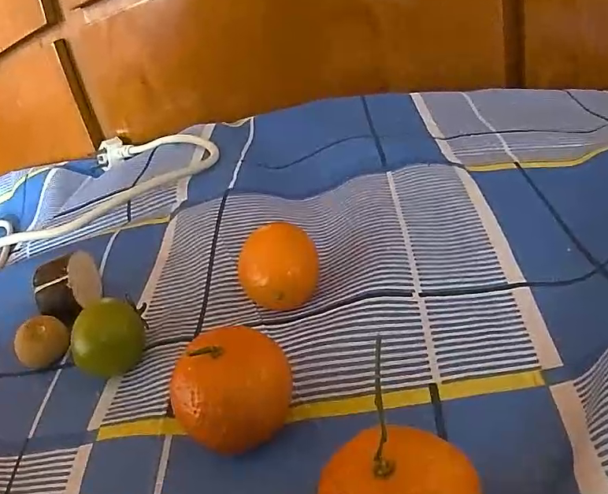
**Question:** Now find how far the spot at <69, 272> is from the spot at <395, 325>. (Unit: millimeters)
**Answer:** 162 mm.

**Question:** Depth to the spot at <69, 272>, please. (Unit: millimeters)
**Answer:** 225 mm.

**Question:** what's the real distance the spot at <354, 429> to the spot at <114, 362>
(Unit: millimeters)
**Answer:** 105 mm.

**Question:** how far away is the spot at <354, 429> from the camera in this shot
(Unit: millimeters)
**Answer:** 139 mm.

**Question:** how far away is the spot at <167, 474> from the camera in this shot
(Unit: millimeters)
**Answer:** 141 mm.

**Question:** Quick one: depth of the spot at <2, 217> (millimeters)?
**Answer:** 424 mm.

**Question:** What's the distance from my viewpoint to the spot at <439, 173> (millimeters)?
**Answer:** 261 mm.

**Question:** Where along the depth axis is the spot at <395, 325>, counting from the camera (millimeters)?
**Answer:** 173 mm.

